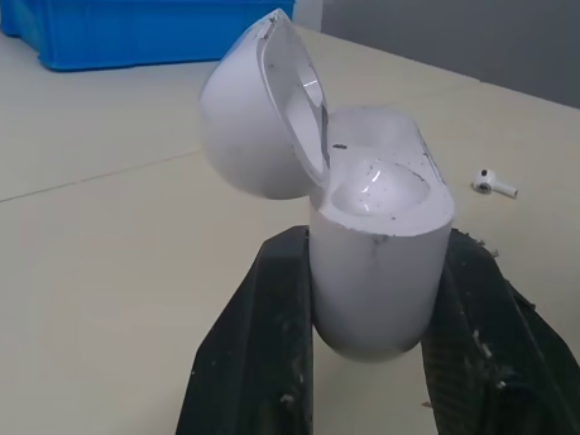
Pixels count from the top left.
* **viewer distance to the spot at [351, 243] (m):** 0.065
* **the spot at [87, 46] camera depth (m):** 0.464
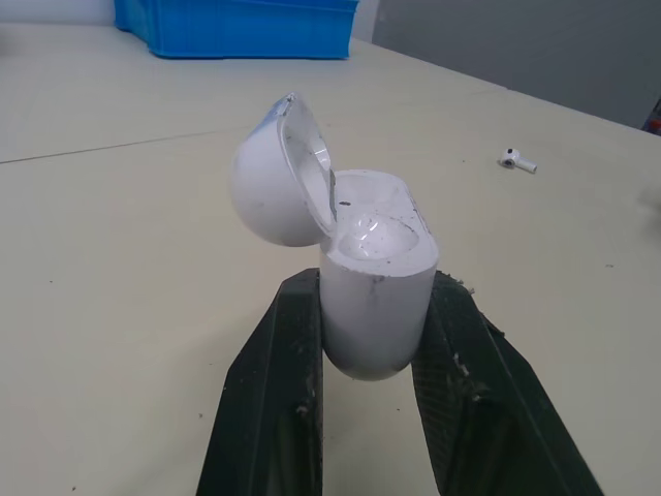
* **viewer distance to the spot at [257, 207] (m):** 0.067
* **the spot at [459, 477] camera depth (m):** 0.066
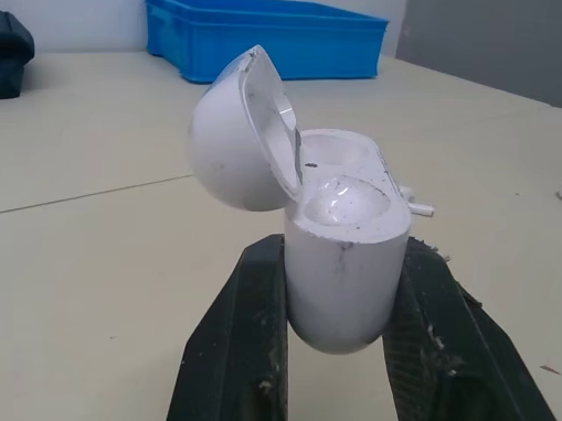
* **viewer distance to the spot at [274, 79] (m):** 0.089
* **the spot at [61, 224] camera depth (m):** 0.232
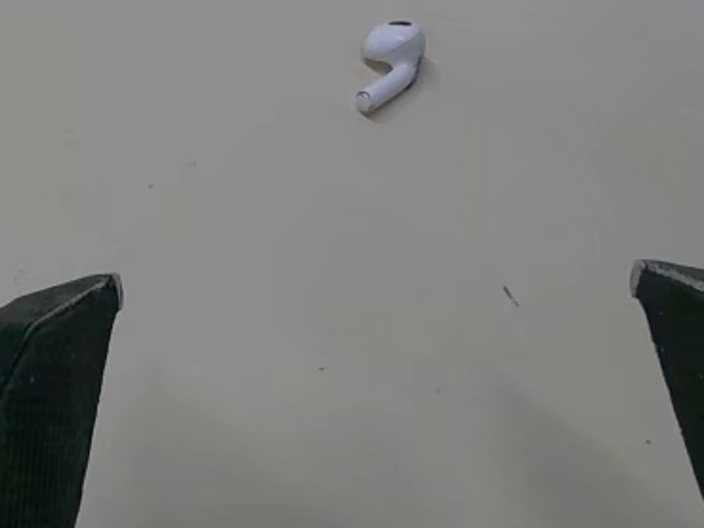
* **viewer distance to the spot at [46, 214] (m):** 0.169
* **the spot at [168, 222] camera depth (m):** 0.174
